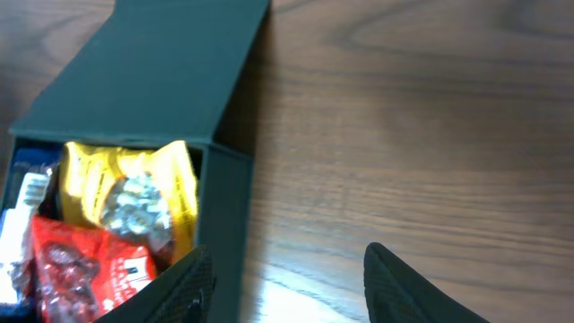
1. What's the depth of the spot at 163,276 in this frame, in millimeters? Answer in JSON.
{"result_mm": 70}
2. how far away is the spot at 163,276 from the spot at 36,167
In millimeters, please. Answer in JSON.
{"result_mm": 260}
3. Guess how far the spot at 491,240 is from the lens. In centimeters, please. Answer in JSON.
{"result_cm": 21.6}
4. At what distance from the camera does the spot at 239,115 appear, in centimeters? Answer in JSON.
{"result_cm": 28.5}
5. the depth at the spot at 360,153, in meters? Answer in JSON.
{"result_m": 0.249}
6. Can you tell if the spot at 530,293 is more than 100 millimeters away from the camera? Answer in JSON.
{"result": true}
